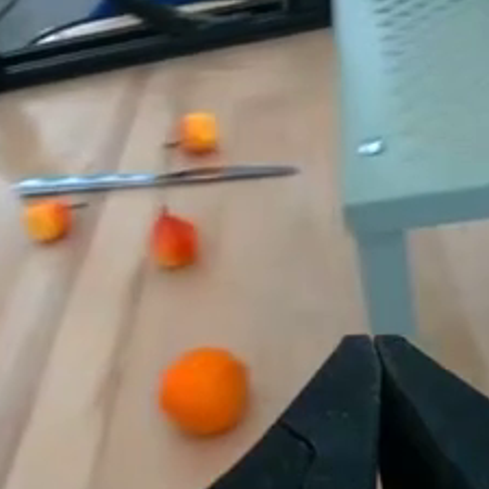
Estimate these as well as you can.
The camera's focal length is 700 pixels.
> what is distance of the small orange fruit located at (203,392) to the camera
0.324 meters, roughly.
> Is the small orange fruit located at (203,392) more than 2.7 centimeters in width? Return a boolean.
True
